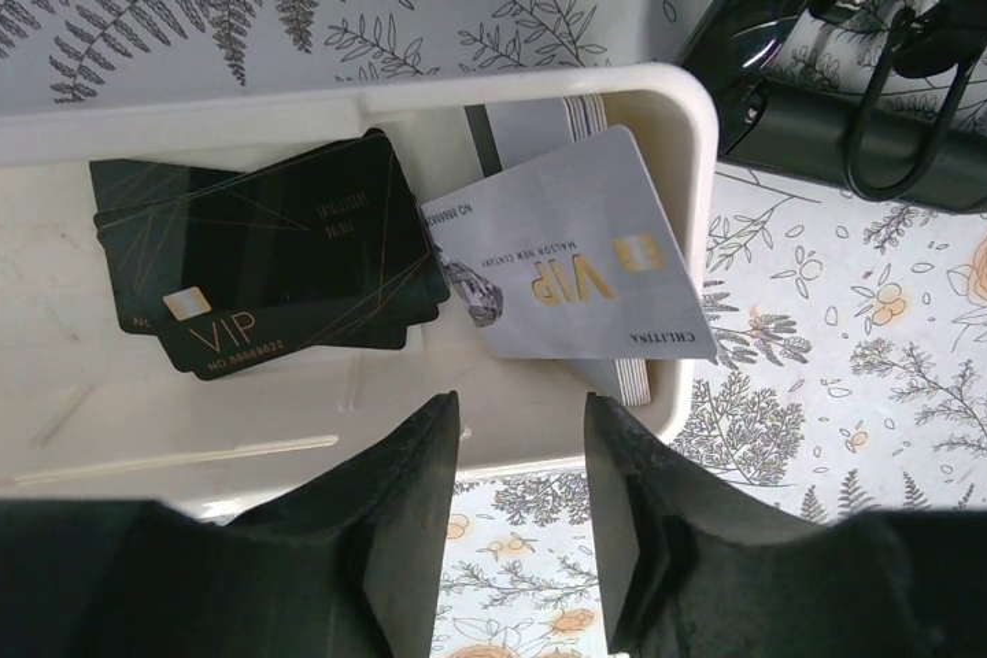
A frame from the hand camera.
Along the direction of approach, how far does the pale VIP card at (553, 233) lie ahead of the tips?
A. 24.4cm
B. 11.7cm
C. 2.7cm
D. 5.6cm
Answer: C
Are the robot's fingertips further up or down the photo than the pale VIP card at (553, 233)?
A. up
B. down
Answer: B
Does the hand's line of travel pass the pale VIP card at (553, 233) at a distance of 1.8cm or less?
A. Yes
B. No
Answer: B
